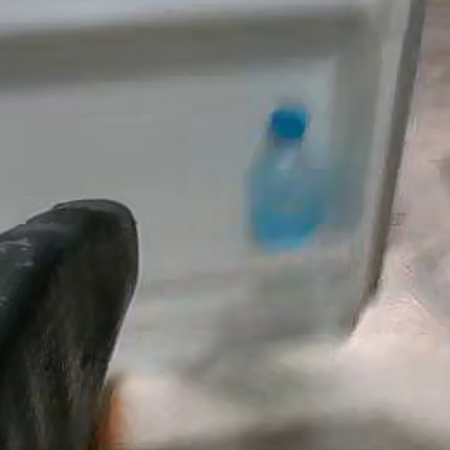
A grasp on the bottle seen at (x=285, y=180) requires a jaw opening of about 56 millimeters.
